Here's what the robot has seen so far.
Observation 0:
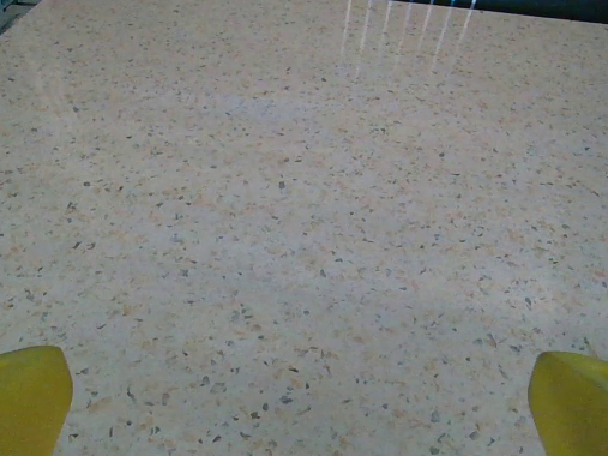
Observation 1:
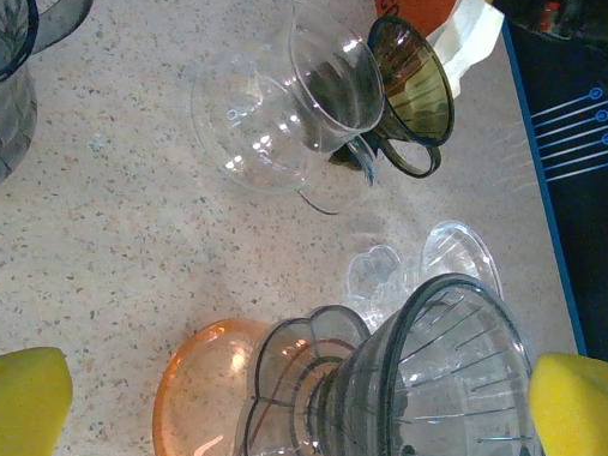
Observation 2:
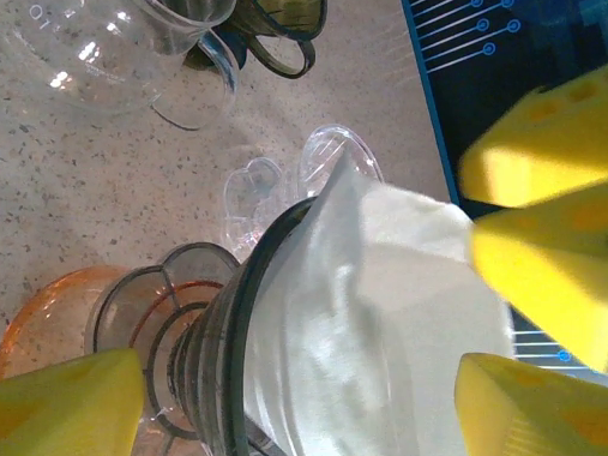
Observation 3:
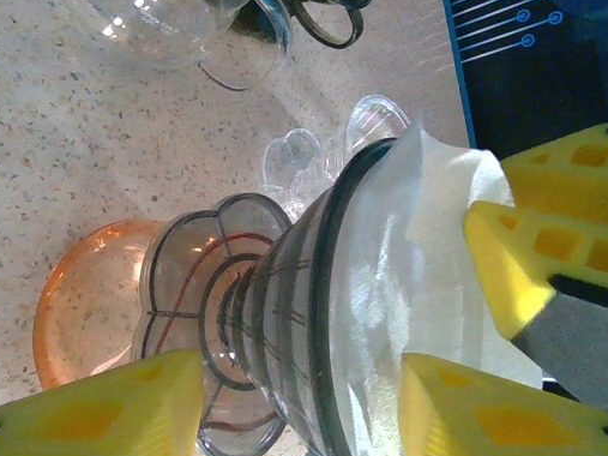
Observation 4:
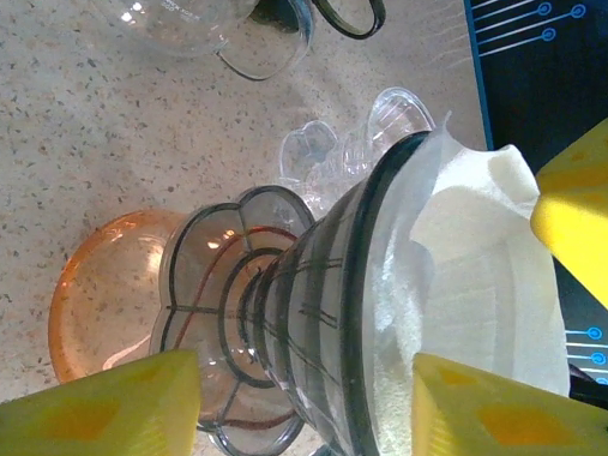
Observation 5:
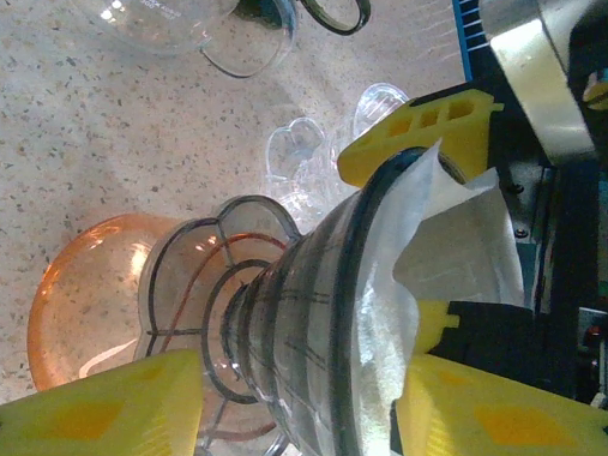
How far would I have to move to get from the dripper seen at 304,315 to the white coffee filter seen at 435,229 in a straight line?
4.9 centimeters
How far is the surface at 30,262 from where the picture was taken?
19.8 centimeters
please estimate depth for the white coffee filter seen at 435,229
12.7 centimeters
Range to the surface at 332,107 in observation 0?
29.0 centimeters
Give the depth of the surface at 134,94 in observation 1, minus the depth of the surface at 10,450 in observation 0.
20.5 centimeters
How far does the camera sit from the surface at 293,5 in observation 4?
21.8 centimeters
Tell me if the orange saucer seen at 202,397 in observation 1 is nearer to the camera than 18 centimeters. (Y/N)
N
